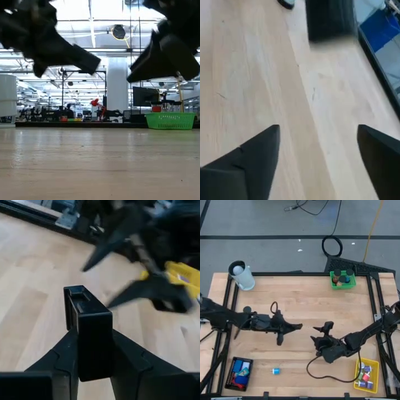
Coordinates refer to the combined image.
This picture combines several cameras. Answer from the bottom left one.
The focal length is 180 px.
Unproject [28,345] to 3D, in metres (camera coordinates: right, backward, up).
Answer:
(-0.098, -0.236, -0.063)

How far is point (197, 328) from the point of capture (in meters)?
0.425

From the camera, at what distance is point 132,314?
1.231 feet

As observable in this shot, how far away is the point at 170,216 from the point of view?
206mm

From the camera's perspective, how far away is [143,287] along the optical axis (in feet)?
0.713

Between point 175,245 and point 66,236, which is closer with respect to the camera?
point 175,245

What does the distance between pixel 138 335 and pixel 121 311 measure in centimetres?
6.0

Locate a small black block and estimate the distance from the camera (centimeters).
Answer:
(84,313), 8.6 centimeters

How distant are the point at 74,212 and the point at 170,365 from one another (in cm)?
66.5

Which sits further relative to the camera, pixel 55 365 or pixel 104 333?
pixel 104 333

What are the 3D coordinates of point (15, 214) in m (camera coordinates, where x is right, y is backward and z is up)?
(-0.251, -0.504, 0.256)

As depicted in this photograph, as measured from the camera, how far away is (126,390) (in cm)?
7.2

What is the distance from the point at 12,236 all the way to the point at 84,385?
38.7 cm

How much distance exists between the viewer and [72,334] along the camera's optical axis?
0.092 m

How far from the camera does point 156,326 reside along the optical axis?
0.375 m

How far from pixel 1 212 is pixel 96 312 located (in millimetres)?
567

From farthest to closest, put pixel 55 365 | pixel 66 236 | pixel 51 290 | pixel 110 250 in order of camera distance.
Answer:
pixel 66 236 > pixel 51 290 > pixel 110 250 > pixel 55 365

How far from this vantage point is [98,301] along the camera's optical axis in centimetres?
10.4
